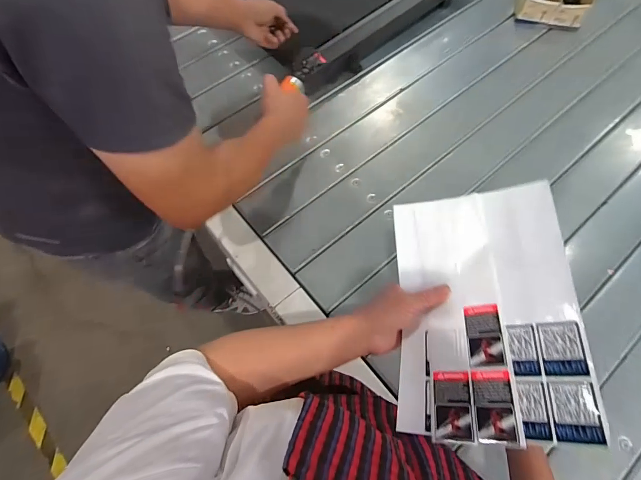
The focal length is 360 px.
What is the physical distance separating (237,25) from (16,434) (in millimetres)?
1535

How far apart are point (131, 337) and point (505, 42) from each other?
176.3 centimetres

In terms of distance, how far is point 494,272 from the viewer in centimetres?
38.4

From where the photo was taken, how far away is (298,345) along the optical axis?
15.10 inches

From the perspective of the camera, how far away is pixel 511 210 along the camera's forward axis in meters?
0.401

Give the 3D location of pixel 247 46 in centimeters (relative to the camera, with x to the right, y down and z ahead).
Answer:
(-19.1, -51.6, 97.3)

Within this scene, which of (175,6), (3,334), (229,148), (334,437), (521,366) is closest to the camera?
(334,437)

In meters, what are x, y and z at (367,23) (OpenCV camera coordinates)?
(0.114, -0.521, 0.868)

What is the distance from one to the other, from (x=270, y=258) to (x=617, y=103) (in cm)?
92.7

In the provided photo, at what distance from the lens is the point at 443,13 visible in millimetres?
1012

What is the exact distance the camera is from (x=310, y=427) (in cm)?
26.4

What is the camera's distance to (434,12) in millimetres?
998

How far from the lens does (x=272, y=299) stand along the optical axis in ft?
2.213

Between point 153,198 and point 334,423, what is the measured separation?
12.08 inches

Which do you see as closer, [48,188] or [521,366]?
[521,366]

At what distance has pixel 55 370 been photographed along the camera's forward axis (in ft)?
4.577

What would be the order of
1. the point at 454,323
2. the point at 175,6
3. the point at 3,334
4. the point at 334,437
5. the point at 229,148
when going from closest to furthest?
the point at 334,437, the point at 454,323, the point at 229,148, the point at 175,6, the point at 3,334

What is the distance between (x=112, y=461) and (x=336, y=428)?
0.146m

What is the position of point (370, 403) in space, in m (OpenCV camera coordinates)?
(0.056, 0.180, 0.396)

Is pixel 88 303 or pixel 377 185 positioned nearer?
pixel 377 185

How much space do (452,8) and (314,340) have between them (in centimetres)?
106.7

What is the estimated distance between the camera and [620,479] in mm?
551

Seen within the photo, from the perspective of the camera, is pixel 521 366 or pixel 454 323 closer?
pixel 521 366
